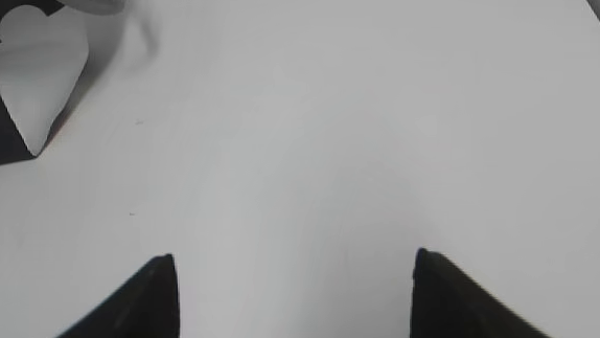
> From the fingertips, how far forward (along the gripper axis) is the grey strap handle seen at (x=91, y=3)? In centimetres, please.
approx. 34.3 cm
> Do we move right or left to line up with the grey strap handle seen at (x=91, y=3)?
left
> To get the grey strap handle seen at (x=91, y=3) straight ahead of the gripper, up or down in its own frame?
up
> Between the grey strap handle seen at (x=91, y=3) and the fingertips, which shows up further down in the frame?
the fingertips
